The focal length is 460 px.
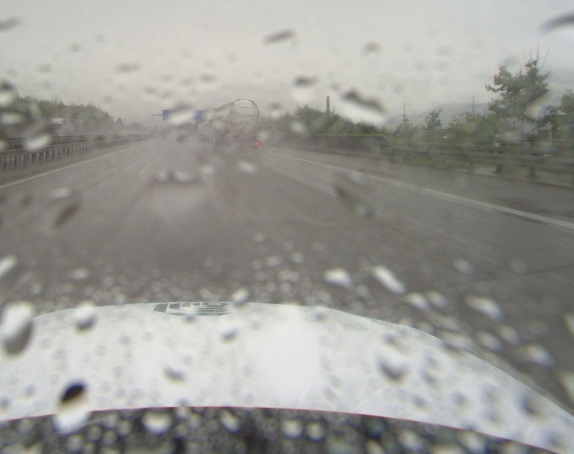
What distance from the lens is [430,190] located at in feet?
39.6

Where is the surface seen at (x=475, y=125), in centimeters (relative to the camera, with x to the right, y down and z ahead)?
(1178, -674, 3230)

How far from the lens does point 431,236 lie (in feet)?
23.4

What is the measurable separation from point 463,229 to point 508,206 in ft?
8.67

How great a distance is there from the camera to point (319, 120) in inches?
2339

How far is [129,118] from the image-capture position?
5581 cm

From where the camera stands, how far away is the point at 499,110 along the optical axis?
2408cm

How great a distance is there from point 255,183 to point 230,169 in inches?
75.4

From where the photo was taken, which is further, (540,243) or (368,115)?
(368,115)

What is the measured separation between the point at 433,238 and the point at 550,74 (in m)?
22.7

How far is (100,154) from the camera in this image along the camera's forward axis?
182 feet

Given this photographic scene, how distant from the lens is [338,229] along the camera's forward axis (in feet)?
24.4

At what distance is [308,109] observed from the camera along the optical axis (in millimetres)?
68284

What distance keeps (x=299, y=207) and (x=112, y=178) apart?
5249 cm

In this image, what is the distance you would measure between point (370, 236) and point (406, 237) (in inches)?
19.1

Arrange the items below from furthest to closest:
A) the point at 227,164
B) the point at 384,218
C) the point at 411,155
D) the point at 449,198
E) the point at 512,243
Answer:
1. the point at 227,164
2. the point at 411,155
3. the point at 449,198
4. the point at 384,218
5. the point at 512,243

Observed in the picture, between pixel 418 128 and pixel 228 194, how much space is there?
16.9 metres

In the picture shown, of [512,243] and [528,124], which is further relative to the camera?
[528,124]

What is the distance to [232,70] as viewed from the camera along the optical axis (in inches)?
1182

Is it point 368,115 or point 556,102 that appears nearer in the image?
point 556,102

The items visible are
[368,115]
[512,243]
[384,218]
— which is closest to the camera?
[512,243]

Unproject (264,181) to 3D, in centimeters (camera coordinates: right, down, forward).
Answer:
(-169, -309, 3179)

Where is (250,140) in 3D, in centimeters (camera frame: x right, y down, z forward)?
(-255, -584, 3129)
